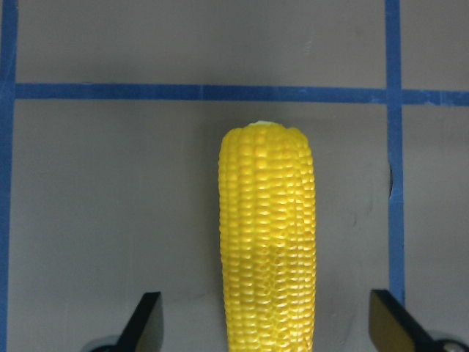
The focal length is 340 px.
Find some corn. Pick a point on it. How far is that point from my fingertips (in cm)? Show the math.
Where the fingertips would meet: at (262, 298), depth: about 16.0 cm
Corn: at (266, 177), depth: about 16.2 cm
Forward = object depth - fingertip depth = 16.2 - 16.0 = 0.2 cm
Right of the fingertips: about 0.2 cm
Down from the fingertips: about -5.7 cm
Distance = sqrt(forward^2 + right^2 + down^2) = sqrt(0.2^2 + 0.2^2 + (-5.7)^2) = 5.7 cm
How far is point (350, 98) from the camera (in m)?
0.211
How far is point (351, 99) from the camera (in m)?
0.211
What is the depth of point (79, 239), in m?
0.200
